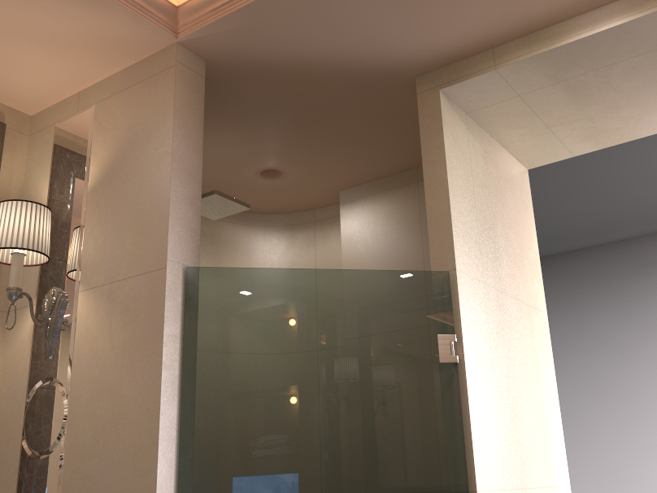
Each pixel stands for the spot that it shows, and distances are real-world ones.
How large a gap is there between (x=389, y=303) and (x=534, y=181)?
2.34 metres

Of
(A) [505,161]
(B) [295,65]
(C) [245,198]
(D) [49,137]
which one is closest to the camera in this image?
(B) [295,65]

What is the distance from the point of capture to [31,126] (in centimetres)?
260

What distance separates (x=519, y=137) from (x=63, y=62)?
162 cm

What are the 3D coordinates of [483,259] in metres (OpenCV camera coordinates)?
(0.51, 0.04, 2.36)

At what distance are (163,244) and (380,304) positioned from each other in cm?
392

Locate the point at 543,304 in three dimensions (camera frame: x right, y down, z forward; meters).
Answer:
(0.83, 0.23, 2.77)

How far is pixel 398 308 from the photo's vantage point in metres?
5.80

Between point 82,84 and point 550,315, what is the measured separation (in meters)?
3.44

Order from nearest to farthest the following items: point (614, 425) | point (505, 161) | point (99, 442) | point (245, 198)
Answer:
point (99, 442) → point (505, 161) → point (245, 198) → point (614, 425)

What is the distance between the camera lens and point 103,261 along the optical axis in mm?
2156

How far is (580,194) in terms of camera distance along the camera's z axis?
3859 millimetres

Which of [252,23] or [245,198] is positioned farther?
[245,198]

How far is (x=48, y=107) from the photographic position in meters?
2.56

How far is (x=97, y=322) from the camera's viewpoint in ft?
6.88

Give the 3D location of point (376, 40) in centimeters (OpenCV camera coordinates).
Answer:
(15, -64, 223)

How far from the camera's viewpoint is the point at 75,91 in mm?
2471

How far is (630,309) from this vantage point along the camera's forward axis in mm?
4481

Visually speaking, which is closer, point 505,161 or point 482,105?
point 482,105

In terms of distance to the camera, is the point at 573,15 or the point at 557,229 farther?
the point at 557,229

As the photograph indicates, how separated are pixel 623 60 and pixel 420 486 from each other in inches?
148

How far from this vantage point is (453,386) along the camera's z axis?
520 centimetres

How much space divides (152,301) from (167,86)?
26.2 inches
